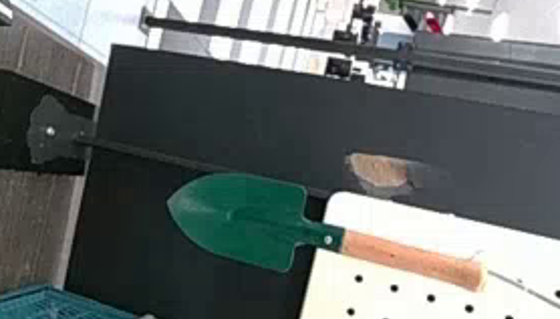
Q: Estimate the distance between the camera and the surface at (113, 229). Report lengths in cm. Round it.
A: Maybe 45 centimeters.
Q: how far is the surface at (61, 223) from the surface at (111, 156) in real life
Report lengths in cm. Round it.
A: Approximately 9 centimeters.
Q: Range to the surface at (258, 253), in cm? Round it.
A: It's 31 centimeters away.
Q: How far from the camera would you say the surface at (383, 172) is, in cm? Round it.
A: Its depth is about 42 centimeters.
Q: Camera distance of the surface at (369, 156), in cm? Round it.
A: It's 42 centimeters away.
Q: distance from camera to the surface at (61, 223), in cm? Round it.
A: Approximately 44 centimeters.
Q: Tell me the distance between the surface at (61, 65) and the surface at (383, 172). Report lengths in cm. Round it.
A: Just about 32 centimeters.
